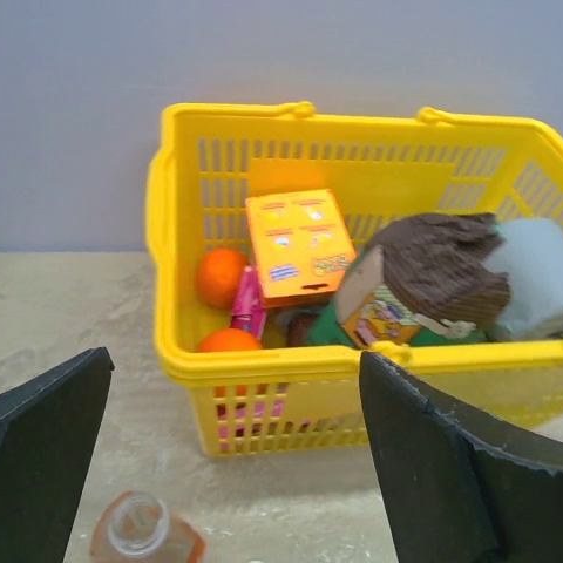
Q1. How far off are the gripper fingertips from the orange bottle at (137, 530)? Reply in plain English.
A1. The orange bottle at (137, 530) sits 14.6 cm from the gripper's fingertips.

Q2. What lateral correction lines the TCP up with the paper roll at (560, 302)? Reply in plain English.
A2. The side offset from the fingertips to the paper roll at (560, 302) works out to 27.3 cm to the right.

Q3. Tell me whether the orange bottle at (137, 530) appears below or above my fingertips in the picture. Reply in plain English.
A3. In the picture, the orange bottle at (137, 530) is below the fingertips.

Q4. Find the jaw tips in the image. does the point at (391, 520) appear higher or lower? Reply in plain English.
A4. In the image, the point at (391, 520) appears lower than the jaw tips.

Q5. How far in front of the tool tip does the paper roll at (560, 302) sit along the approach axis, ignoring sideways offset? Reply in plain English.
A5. The axial distance from the jaws to the paper roll at (560, 302) is 17.0 cm.

